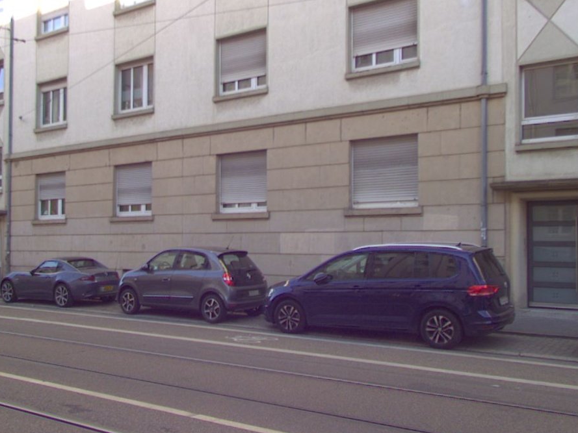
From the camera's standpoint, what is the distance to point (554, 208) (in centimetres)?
1410

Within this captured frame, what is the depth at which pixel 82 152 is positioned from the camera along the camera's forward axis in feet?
69.2

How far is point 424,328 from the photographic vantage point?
10792 millimetres

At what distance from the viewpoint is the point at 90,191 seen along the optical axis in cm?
2080

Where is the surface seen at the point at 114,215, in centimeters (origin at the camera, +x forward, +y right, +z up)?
(2030, -562, 3)

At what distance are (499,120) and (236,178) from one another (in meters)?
7.01

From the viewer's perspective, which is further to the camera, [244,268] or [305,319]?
[244,268]

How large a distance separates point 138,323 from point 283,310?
10.4 feet

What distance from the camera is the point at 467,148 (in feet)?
47.6

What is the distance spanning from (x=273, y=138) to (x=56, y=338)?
8660 millimetres

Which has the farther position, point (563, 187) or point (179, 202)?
point (179, 202)

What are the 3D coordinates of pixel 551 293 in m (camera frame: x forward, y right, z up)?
(14.06, 5.33, -1.55)

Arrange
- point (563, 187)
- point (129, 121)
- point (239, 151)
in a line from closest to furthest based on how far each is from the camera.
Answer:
point (563, 187)
point (239, 151)
point (129, 121)

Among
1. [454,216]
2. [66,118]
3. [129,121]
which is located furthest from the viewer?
[66,118]

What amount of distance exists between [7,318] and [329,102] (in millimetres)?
9030

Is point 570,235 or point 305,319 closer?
point 305,319

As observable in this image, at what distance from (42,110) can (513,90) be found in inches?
637

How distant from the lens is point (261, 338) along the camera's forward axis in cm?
1112

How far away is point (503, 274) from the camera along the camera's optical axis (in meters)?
11.0

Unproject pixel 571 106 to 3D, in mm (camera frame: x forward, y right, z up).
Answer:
(16883, 6846, 2622)

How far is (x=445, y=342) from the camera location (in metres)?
10.6

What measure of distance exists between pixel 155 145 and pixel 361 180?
6800 millimetres

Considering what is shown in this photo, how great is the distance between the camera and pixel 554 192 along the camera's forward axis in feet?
44.7
